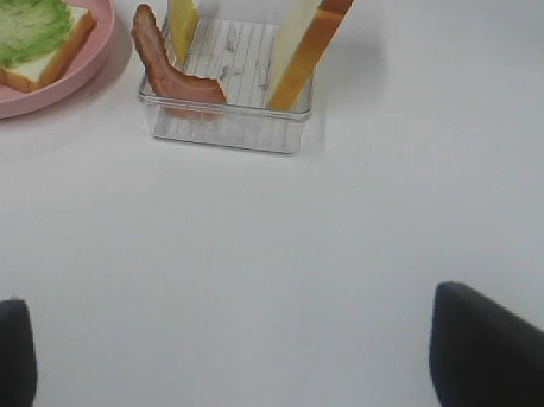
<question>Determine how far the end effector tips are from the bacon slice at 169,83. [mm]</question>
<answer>364 millimetres</answer>
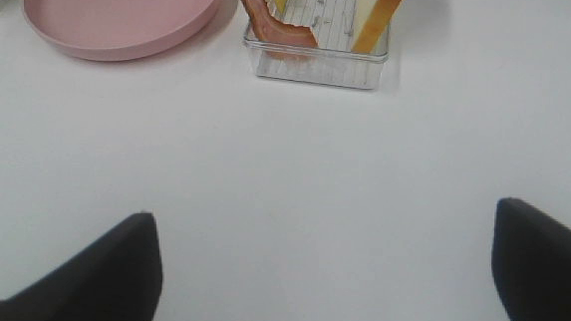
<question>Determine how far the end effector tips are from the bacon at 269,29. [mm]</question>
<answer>364 millimetres</answer>
